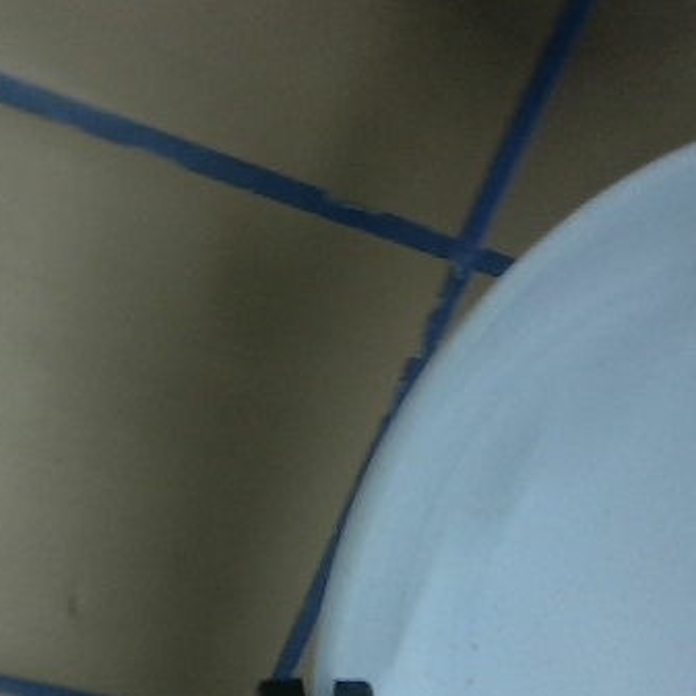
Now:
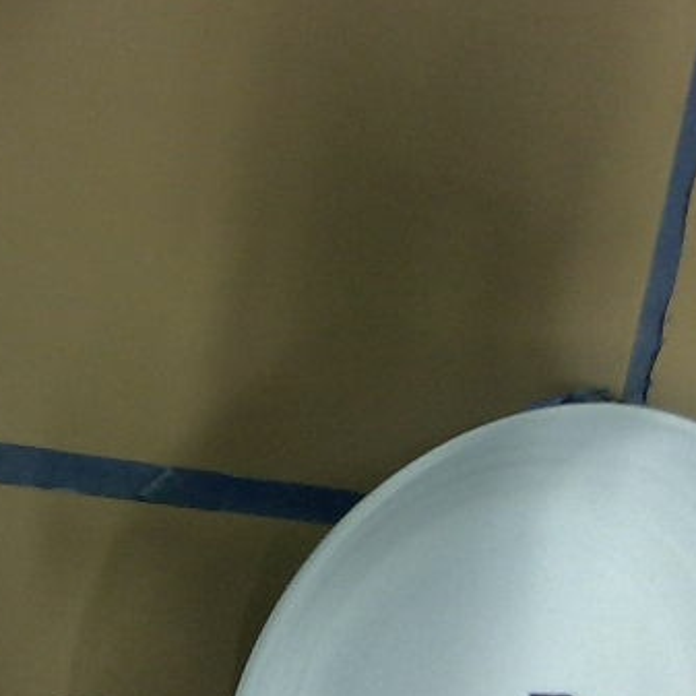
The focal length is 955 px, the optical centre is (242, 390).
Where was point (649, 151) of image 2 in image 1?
out of view
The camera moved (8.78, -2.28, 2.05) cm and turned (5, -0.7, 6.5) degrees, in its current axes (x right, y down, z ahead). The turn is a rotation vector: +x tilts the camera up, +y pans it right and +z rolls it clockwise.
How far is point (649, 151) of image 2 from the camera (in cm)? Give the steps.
Same point in image 1: out of view, so can't triangulate
Depth by eye ≈ 28.3 cm
